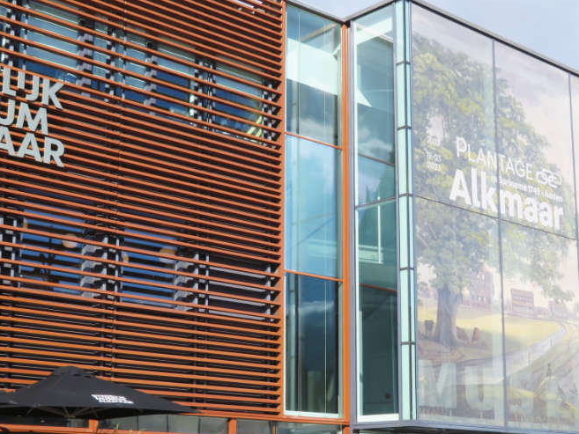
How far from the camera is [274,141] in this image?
1847cm

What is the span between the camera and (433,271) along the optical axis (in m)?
18.5

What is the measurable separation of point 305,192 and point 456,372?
4.48 m

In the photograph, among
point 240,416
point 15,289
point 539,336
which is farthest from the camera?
point 539,336

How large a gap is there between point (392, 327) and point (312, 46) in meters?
5.93

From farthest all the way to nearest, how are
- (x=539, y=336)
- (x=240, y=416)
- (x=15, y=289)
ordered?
(x=539, y=336) → (x=240, y=416) → (x=15, y=289)

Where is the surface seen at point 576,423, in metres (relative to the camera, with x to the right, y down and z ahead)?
(6.12, 4.42, 20.68)

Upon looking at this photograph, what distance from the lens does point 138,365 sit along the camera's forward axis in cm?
1523

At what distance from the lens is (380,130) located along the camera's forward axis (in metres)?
19.5

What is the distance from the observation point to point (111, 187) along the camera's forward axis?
1567 cm

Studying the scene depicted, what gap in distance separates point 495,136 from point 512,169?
0.82 meters

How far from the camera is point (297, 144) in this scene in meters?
18.9

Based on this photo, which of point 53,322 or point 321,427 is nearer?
point 53,322

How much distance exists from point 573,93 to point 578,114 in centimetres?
51

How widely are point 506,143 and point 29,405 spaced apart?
12550mm

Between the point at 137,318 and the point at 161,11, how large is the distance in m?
5.52

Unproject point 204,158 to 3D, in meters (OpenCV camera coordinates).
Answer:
(-1.51, -1.04, 17.13)

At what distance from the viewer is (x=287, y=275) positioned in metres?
18.1

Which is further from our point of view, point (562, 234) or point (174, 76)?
point (562, 234)

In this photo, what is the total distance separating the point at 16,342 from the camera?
13810 mm

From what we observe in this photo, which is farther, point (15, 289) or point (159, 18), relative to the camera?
point (159, 18)

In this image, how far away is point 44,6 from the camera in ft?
51.5

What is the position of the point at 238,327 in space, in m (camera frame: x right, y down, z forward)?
(-0.89, 1.94, 16.81)
